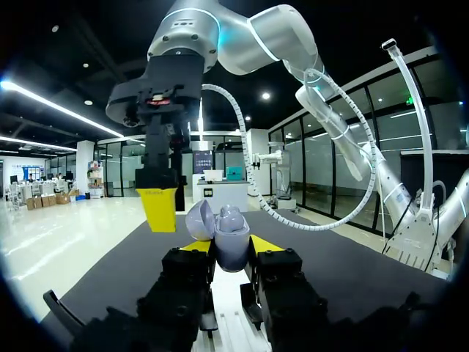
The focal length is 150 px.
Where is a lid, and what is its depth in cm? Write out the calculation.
Location: (200, 220)
Edge pixels: (185, 219), (214, 219)
Size in pixels = 214 − 185 = 29 px
True size ≈ 2.1 cm
Distance = focal length × true size / size in pixels = 150 × 2.1 / 29 = 10.9 cm
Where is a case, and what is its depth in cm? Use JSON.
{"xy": [231, 238], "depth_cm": 9.5}
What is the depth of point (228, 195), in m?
2.59
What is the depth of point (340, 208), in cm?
237.6
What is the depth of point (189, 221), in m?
0.10
